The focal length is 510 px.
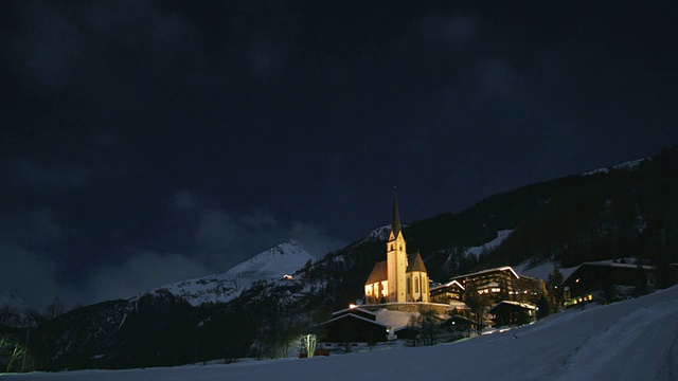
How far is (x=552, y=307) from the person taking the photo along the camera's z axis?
7150 centimetres

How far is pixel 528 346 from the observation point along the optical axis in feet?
68.9

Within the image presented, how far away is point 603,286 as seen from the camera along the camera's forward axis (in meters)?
68.4

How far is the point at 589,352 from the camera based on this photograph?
1598 centimetres

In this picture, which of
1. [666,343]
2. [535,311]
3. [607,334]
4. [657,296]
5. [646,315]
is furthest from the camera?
[535,311]

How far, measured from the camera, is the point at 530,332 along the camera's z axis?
29484mm

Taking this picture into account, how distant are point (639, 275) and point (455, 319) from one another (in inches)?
1013

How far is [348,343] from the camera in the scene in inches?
2616

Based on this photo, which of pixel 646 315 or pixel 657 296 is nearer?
pixel 646 315

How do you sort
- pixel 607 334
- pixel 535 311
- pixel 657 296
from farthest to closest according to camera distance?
1. pixel 535 311
2. pixel 657 296
3. pixel 607 334

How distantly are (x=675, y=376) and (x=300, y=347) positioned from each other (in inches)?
2672

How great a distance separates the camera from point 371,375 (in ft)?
55.8

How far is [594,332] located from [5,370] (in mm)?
62902

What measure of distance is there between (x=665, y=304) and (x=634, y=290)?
109 feet

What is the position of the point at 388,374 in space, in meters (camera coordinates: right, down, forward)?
(1.64, 6.13, 17.11)

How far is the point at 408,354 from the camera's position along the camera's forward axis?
24.1 meters

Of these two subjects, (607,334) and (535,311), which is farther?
(535,311)

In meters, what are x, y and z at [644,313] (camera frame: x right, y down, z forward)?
(15.06, 6.08, 25.27)

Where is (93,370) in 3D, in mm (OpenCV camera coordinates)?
(-16175, 11913, 33812)

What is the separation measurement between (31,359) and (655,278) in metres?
79.6

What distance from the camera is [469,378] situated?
14.5 metres

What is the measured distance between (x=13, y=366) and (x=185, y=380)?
55419 mm

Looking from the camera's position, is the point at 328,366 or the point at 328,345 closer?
the point at 328,366
